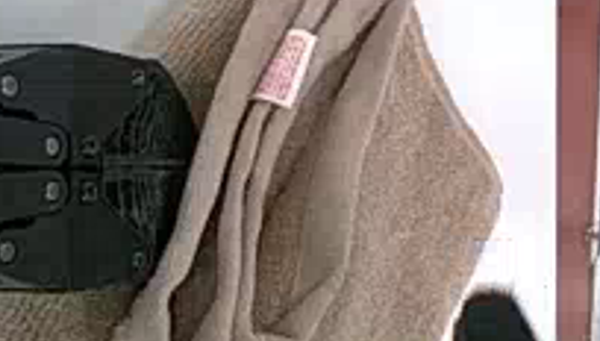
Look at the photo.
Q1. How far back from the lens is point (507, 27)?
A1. ~15.8 inches

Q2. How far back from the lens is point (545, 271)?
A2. ~21.7 inches

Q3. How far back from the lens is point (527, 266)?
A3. ~20.4 inches

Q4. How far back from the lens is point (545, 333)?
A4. ~23.2 inches

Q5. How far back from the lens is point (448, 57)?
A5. ~14.3 inches

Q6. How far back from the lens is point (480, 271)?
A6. ~17.8 inches

